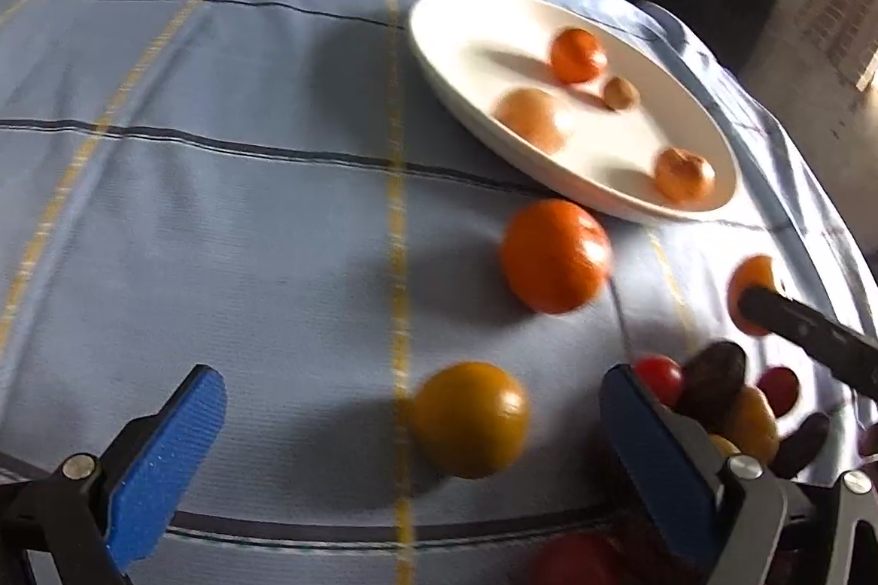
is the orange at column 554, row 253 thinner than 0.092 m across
Yes

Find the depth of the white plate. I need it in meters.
0.326 m

